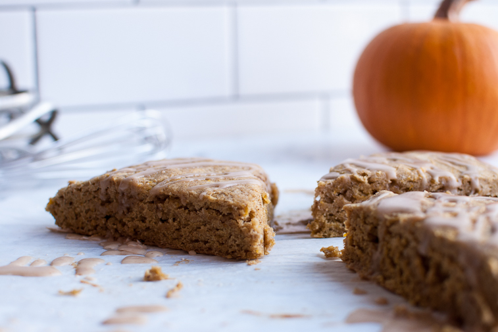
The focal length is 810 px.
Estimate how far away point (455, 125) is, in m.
0.454
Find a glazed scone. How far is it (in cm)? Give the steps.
Location: (176, 207)
Opposite edges: (50, 201), (273, 211)
Size in pixels = √((273 - 50)² + (211 - 201)²) = 223 px
Real size ≈ 9.5 cm
Distance = focal length · real size / size in pixels = 810 · 9.5 / 223 = 34.5 cm
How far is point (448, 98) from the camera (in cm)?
44.8
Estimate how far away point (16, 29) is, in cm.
49.8
